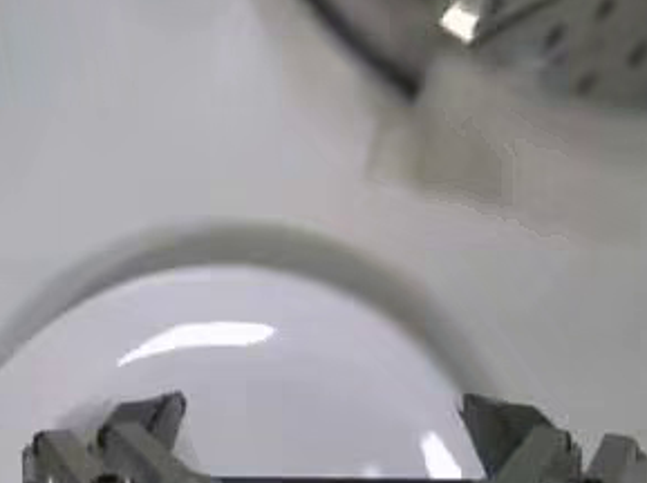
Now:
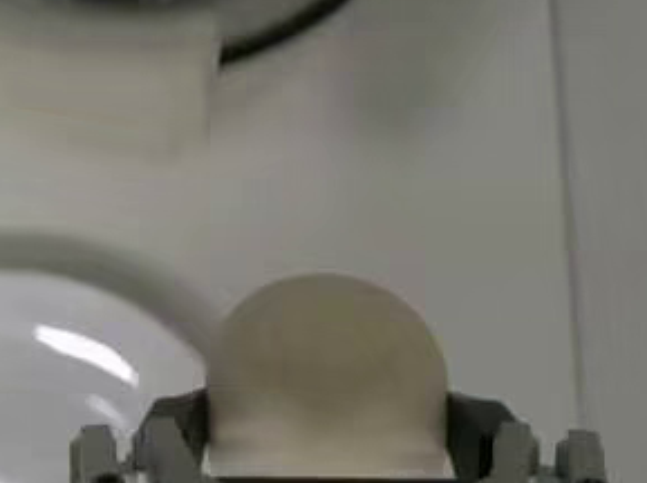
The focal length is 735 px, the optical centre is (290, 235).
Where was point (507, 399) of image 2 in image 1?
out of view
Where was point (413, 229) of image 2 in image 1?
out of view
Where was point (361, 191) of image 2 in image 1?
out of view
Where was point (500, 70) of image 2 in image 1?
out of view
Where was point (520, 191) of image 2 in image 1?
out of view
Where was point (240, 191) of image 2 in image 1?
[533, 252]
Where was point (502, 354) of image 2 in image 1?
out of view
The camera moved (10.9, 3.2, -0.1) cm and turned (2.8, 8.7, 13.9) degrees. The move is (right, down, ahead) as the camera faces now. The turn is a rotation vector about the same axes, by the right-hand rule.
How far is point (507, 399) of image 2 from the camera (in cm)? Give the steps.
Same point in image 1: out of view, so can't triangulate
Depth ≈ 47.4 cm
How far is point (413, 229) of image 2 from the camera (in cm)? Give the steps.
Same point in image 1: out of view, so can't triangulate
Depth ≈ 47.5 cm
